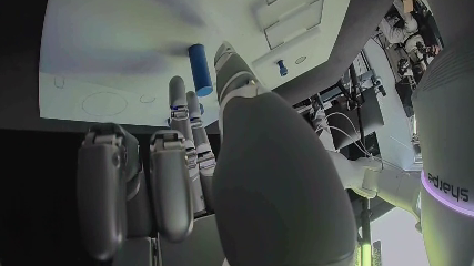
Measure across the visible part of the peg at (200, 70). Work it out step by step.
True size ≈ 4.6 cm
Edge pixels: (195, 44), (205, 95)
Size in the image = √((205 - 195)² + (95 - 44)²) = 52 px
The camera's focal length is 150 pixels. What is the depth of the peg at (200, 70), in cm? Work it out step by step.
Depth = focal length × true size / size in the image = 150 × 4.6 / 52 = 13.3 cm
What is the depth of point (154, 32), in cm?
10.8
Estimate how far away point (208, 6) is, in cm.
10.8
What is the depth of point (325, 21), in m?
0.169
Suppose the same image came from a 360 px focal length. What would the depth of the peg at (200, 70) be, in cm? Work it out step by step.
Depth = focal length × true size / size in the image = 360 × 4.6 / 52 = 31.8 cm
